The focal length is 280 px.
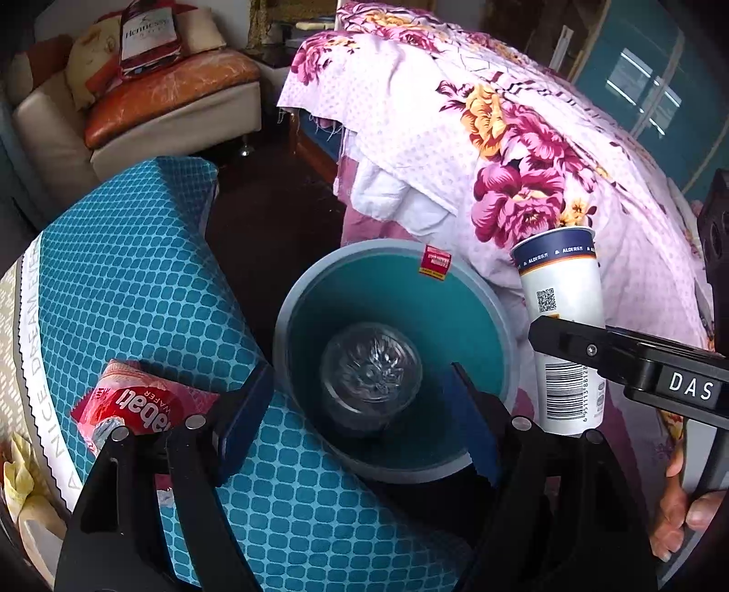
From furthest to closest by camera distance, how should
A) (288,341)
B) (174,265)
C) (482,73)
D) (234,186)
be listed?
(234,186) → (482,73) → (288,341) → (174,265)

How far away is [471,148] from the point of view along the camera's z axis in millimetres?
279

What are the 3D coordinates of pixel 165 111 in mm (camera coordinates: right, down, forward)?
(-590, -570, 569)

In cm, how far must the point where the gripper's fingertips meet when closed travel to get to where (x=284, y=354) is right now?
10.3

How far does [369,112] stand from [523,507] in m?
0.459

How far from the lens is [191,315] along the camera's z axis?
16.5cm

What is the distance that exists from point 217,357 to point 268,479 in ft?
0.264

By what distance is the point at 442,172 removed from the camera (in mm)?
329

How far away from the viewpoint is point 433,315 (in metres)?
0.356

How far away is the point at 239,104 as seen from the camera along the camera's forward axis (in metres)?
0.736

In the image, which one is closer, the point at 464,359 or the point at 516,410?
the point at 464,359

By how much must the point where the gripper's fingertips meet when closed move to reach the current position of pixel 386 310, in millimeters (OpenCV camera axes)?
(41, -15, 251)

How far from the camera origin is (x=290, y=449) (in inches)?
5.49

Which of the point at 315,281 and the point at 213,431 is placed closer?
the point at 213,431

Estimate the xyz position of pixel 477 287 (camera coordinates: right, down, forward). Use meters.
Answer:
(0.130, -0.009, 0.283)

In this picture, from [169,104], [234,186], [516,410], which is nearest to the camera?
[516,410]

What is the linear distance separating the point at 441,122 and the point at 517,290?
8.94 inches

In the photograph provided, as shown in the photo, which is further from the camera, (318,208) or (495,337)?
(318,208)

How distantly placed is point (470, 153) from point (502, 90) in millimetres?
163

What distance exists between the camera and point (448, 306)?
326 millimetres

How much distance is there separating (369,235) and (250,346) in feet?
1.189

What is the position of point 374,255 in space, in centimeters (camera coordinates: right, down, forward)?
(1.9, -4.3, 29.4)

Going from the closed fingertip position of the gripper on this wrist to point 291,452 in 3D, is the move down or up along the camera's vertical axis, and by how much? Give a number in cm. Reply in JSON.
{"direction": "down", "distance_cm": 5.4}

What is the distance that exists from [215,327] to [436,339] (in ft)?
0.978

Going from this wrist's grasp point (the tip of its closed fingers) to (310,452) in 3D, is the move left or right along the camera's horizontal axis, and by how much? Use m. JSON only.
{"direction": "left", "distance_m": 0.026}

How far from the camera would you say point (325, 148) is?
55.8 centimetres

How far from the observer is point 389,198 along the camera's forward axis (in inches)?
16.30
